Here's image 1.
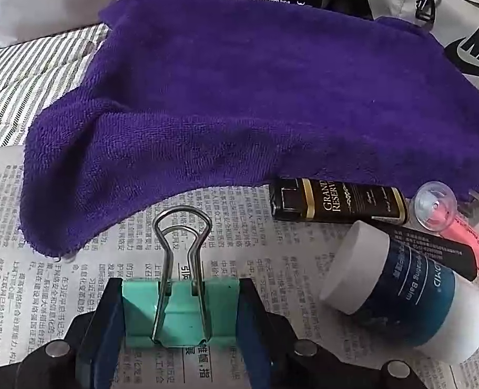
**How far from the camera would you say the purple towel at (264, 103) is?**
Roughly 20.7 cm

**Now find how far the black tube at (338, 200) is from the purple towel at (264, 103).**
Roughly 8.7 cm

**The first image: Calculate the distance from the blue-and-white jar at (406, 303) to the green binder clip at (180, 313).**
Roughly 8.1 cm

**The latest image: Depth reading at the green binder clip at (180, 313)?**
Roughly 10.4 cm

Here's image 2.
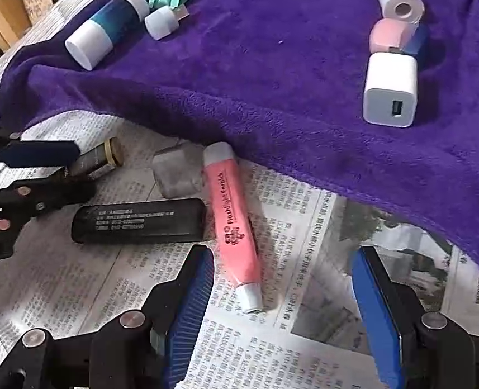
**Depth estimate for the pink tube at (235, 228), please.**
Roughly 15.5 cm

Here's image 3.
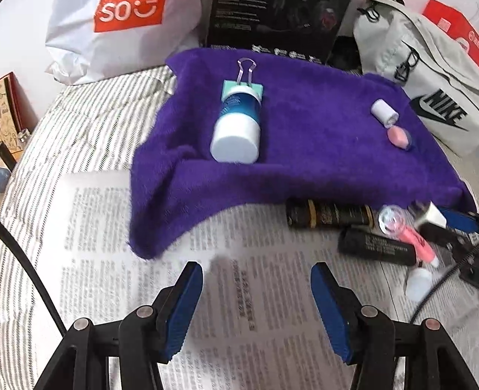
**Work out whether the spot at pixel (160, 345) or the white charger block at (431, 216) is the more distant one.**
The white charger block at (431, 216)

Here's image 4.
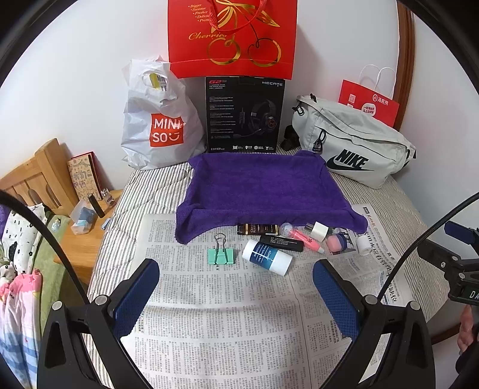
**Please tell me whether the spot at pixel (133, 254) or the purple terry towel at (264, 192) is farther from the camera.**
The purple terry towel at (264, 192)

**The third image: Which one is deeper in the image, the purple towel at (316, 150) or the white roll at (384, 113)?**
The white roll

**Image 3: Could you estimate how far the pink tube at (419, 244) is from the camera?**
Roughly 16.0 cm

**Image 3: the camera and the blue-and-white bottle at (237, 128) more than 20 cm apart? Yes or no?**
No

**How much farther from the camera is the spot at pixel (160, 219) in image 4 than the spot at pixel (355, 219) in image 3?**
18.2 cm

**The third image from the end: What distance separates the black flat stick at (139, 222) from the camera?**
Roughly 16.9 cm

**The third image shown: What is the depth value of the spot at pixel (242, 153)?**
Roughly 17.0 cm

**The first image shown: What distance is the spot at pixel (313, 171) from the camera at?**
Roughly 15.7 cm

